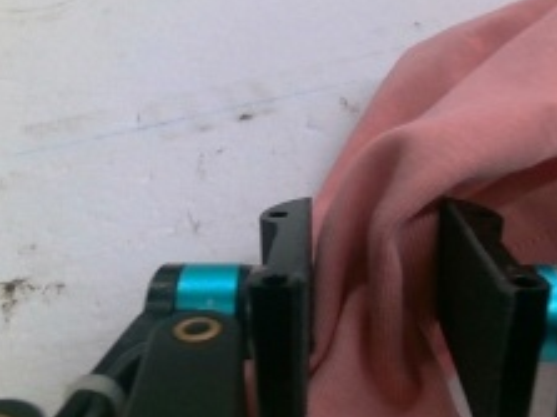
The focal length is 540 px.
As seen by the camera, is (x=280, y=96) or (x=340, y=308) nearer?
(x=340, y=308)

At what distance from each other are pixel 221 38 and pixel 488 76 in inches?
3.78

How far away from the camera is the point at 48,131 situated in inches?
5.91

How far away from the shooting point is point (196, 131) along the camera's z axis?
0.155 metres

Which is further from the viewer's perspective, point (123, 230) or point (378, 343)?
point (123, 230)

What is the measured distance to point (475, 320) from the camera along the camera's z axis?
0.083m

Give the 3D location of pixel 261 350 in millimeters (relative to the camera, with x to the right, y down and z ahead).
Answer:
(-2, 21, 79)

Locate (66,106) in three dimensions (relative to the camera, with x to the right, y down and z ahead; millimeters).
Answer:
(-58, -28, 156)

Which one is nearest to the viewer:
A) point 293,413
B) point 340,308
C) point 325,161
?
point 293,413

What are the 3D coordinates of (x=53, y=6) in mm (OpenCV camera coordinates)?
(-71, -65, 184)

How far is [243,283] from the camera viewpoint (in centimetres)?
8.3

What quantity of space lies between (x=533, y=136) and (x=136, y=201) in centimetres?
9.2

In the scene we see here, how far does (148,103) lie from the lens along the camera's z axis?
0.525ft

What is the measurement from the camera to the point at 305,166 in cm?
15.0

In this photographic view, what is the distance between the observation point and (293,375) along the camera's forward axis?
79 mm

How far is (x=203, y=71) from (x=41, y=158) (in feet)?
0.179

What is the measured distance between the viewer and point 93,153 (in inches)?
5.77

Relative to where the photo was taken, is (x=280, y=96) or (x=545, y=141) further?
(x=280, y=96)

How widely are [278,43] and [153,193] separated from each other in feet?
0.244

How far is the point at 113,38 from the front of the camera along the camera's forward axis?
177mm

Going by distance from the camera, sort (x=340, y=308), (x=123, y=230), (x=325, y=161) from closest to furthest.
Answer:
(x=340, y=308) < (x=123, y=230) < (x=325, y=161)

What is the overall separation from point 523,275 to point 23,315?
98mm

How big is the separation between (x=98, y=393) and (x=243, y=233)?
7.0 centimetres
